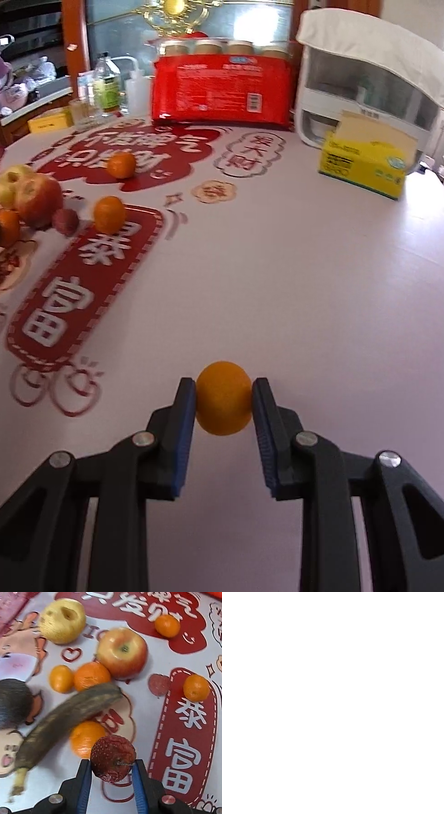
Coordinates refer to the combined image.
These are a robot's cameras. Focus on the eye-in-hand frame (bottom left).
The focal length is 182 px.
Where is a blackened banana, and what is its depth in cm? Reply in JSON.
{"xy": [68, 721], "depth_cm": 18.8}
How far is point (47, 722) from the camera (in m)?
0.184
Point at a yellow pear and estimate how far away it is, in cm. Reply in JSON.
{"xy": [62, 620], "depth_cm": 21.2}
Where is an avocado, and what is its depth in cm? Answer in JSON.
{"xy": [5, 704], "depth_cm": 16.9}
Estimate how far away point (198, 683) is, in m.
0.224
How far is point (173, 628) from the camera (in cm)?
26.4
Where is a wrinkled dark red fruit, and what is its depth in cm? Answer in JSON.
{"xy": [113, 758], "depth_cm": 11.8}
